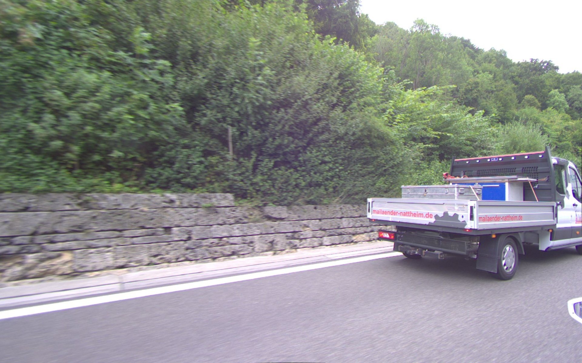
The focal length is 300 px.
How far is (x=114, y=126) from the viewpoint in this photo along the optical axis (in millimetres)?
5684

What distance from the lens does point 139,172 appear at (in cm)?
630

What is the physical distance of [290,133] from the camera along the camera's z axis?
7906 mm

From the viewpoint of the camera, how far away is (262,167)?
24.1 feet

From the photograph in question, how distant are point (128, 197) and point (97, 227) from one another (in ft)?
2.29

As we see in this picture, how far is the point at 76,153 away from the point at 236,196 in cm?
315

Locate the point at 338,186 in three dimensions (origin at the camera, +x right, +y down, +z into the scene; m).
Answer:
(1.27, 0.08, 8.43)

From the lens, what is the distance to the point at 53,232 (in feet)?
16.1

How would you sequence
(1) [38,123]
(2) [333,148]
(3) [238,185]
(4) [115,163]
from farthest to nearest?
1. (2) [333,148]
2. (3) [238,185]
3. (4) [115,163]
4. (1) [38,123]

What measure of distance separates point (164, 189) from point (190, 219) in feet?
2.52

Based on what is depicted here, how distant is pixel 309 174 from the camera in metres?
7.95

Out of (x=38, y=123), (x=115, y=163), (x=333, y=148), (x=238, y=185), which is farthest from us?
(x=333, y=148)

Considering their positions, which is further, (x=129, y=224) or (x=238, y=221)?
(x=238, y=221)

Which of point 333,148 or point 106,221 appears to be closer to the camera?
point 106,221

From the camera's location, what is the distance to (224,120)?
279 inches

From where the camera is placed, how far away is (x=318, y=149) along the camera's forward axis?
8.17m

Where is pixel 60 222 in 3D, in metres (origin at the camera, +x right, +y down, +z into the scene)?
(-3.89, 0.62, 4.98)

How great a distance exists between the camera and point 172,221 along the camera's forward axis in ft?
19.3

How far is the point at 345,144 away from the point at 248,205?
3474 millimetres

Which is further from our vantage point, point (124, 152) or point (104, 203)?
point (124, 152)

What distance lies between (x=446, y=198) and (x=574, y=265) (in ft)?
8.95

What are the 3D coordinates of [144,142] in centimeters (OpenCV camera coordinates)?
(-313, -83, 628)

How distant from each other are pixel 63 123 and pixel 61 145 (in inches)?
17.6
